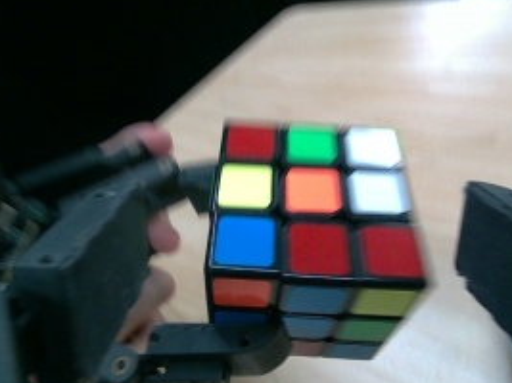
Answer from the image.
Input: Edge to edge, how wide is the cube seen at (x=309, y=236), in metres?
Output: 0.05 metres
